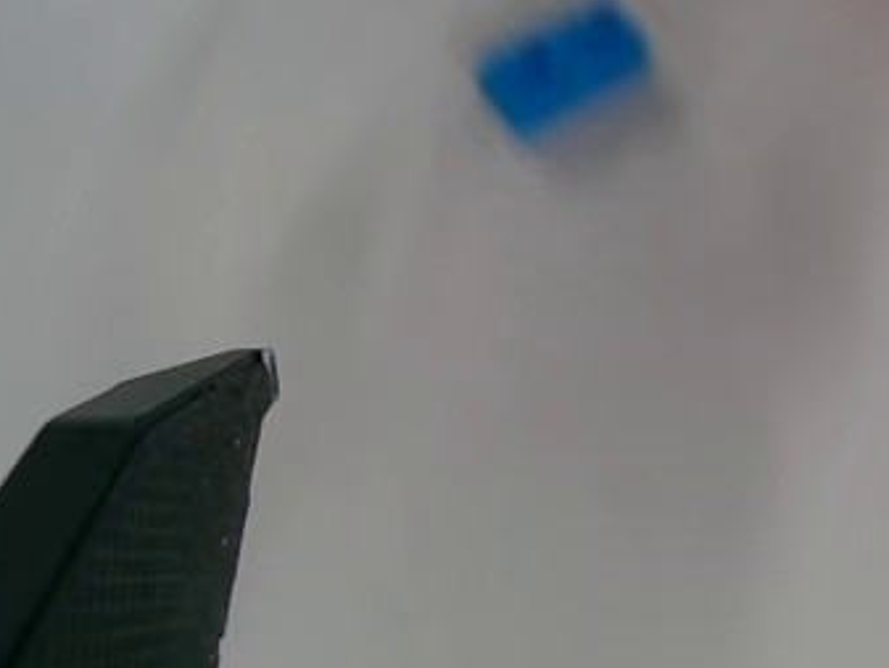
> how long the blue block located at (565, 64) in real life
I make the blue block located at (565, 64) about 3.3 cm.
